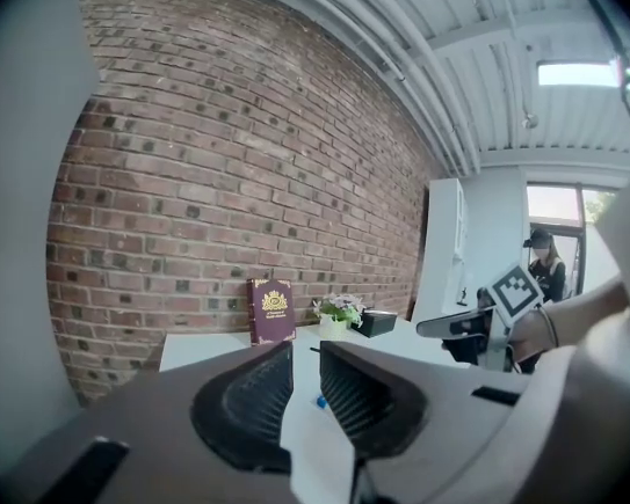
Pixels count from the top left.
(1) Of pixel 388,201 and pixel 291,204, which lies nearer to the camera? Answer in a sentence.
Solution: From the camera's viewpoint, the closer of pixel 388,201 and pixel 291,204 is pixel 291,204.
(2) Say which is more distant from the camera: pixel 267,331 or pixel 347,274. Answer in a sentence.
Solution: Comparing pixel 347,274 and pixel 267,331, the more distant object is pixel 347,274.
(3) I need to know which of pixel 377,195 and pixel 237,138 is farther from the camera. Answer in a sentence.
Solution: Comparing pixel 377,195 with pixel 237,138, the object at greater depth is pixel 377,195.
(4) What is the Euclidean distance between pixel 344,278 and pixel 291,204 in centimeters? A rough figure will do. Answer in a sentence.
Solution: The estimated distance from pixel 291,204 to pixel 344,278 is 46 centimeters.
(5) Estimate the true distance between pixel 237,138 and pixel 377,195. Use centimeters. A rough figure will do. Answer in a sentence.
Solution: Going straight from pixel 237,138 to pixel 377,195 covers 82 centimeters.
